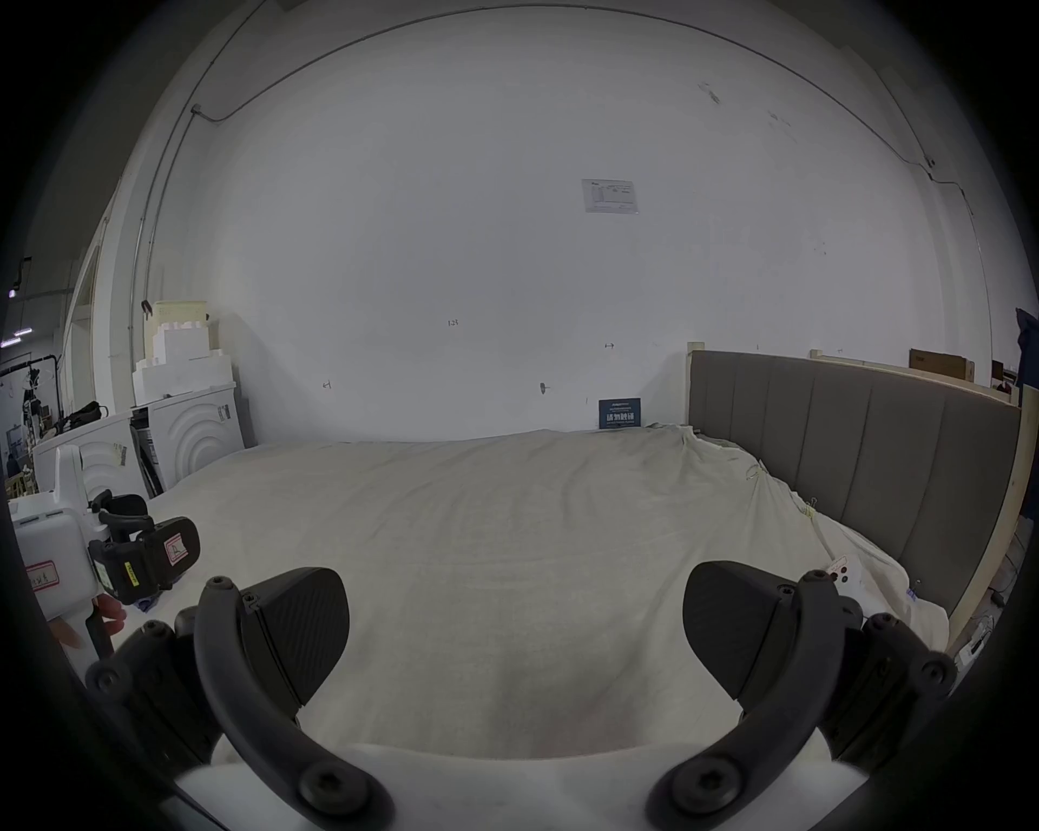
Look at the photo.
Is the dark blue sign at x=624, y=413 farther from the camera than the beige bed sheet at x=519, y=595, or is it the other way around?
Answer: Between the dark blue sign at x=624, y=413 and the beige bed sheet at x=519, y=595, the one lying at greater depth is the dark blue sign.
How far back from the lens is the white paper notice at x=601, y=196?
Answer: From where the picture was taken, the white paper notice at x=601, y=196 is about 101.5 centimeters away.
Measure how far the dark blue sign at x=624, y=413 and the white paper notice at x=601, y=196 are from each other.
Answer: A straight line from the dark blue sign at x=624, y=413 to the white paper notice at x=601, y=196 would be 90.6 centimeters long.
